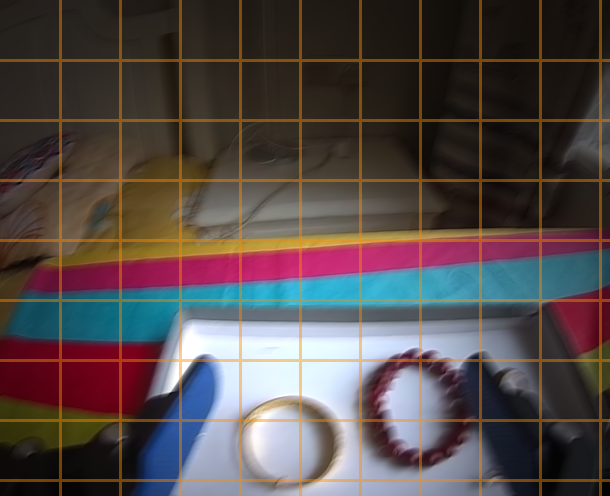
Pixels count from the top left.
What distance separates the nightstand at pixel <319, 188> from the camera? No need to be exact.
Approx. 30 inches

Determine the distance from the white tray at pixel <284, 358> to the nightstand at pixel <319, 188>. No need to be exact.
Approx. 22 inches

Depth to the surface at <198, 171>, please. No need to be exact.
Approx. 36 inches

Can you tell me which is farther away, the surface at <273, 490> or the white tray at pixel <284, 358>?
The white tray at pixel <284, 358>

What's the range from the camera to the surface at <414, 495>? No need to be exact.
Approx. 6 inches

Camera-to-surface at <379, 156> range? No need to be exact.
Approx. 36 inches

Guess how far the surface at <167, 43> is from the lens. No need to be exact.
Approx. 32 inches

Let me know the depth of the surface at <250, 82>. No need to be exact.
Approx. 36 inches

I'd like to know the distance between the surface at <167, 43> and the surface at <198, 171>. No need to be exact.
Approx. 15 inches

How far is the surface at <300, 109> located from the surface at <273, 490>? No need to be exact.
Approx. 38 inches

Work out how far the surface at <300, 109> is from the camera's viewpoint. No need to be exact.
Approx. 38 inches

